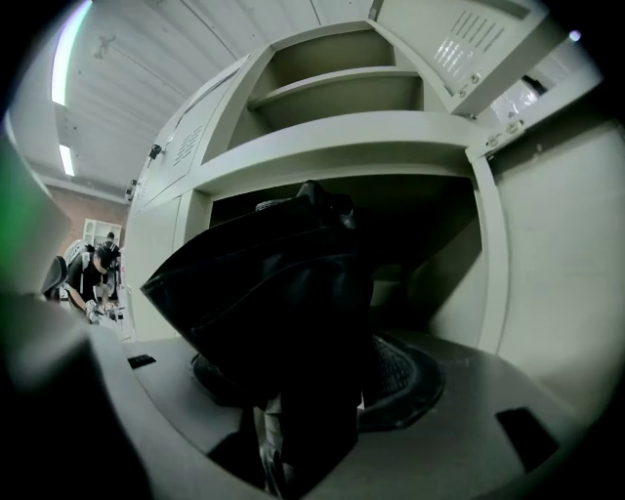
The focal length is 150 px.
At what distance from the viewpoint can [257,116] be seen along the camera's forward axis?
0.220 m

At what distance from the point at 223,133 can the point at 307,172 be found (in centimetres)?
15.9

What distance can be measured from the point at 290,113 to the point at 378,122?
0.884 ft

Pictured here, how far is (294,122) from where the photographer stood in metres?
0.259

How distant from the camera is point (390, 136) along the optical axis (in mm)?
71

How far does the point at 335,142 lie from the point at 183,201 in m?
0.176

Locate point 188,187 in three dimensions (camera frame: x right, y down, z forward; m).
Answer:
(-0.145, -0.071, 0.134)

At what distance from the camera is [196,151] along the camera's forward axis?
145 millimetres

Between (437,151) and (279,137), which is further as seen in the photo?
(279,137)

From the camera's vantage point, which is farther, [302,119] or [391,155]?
[302,119]

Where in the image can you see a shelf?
[332,87]

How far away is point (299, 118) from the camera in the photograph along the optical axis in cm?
24.9

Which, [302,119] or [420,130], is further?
[302,119]

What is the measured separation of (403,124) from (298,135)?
7.2 cm

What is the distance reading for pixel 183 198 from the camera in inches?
5.35

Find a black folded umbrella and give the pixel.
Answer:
(283,303)

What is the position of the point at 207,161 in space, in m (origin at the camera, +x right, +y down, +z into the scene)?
(-0.128, -0.105, 0.139)

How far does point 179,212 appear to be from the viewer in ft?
0.443

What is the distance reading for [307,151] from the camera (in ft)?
0.291
